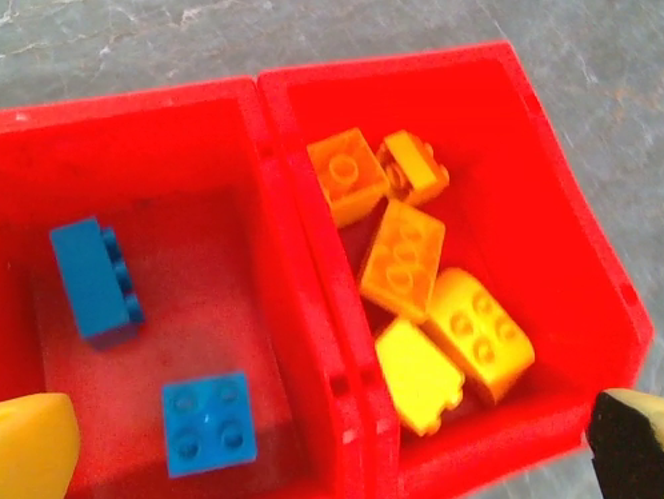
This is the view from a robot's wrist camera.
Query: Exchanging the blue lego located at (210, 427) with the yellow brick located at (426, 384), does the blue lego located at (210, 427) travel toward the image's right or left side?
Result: right
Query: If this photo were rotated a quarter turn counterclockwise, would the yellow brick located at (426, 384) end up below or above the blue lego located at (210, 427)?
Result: above
